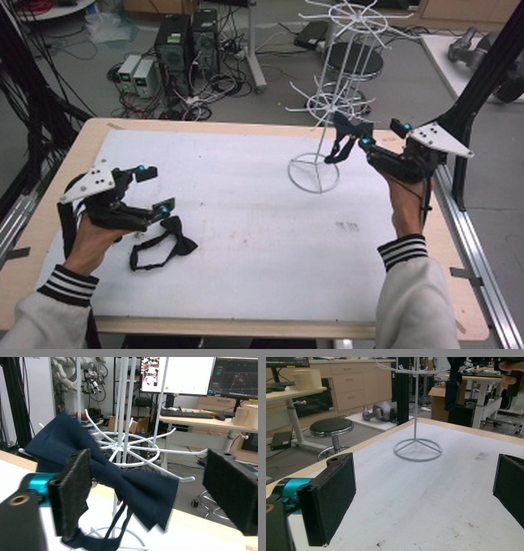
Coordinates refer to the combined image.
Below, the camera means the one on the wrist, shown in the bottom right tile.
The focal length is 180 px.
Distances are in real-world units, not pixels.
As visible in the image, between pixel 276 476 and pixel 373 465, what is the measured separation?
1.462 meters

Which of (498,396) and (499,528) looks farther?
(498,396)

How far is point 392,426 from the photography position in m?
2.381

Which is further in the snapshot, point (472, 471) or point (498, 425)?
point (498, 425)

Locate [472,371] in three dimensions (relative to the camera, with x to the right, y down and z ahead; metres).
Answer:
(0.940, -1.008, 2.059)

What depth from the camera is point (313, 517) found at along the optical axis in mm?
64

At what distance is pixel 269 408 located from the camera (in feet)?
6.714

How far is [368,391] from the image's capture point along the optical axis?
312.6 cm

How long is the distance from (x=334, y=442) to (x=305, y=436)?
1070 millimetres

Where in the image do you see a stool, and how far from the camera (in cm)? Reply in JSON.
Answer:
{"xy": [332, 427], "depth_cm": 131.7}

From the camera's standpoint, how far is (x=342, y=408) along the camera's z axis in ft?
9.487

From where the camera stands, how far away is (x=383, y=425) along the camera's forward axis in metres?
2.428

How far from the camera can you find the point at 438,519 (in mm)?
284

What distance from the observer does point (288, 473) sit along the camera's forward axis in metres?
1.565

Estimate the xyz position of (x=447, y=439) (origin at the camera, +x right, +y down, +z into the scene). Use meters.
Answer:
(0.168, -0.046, 0.554)

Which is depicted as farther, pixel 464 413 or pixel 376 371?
pixel 376 371

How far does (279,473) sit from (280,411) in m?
0.603

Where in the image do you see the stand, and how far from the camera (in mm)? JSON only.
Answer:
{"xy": [418, 450], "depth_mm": 496}

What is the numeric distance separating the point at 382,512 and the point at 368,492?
0.062m
